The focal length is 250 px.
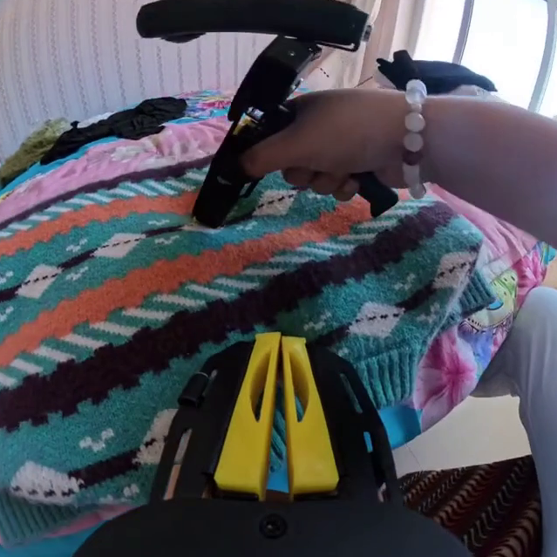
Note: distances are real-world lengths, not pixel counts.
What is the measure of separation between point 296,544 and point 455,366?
269 millimetres

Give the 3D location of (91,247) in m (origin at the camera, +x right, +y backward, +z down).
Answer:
(-0.211, -0.234, -0.046)

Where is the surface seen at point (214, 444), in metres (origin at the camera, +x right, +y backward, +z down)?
(-0.020, -0.060, 0.049)

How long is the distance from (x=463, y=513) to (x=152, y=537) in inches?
18.56

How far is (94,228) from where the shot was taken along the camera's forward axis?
25.8cm

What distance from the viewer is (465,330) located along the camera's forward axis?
246 millimetres

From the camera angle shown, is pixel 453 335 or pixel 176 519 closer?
pixel 176 519

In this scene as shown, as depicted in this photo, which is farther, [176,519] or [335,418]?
[335,418]

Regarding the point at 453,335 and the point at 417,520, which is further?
the point at 453,335

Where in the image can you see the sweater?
(148, 299)

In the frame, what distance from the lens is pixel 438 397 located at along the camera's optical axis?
20.7cm

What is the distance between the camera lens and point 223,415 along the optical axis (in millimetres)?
71

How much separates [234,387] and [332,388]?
37 mm

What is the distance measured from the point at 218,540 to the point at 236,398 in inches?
1.93

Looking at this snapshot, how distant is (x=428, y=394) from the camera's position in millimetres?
207

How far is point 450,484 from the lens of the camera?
29.1 cm

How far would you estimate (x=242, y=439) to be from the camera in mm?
63

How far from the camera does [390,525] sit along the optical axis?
0.106 ft
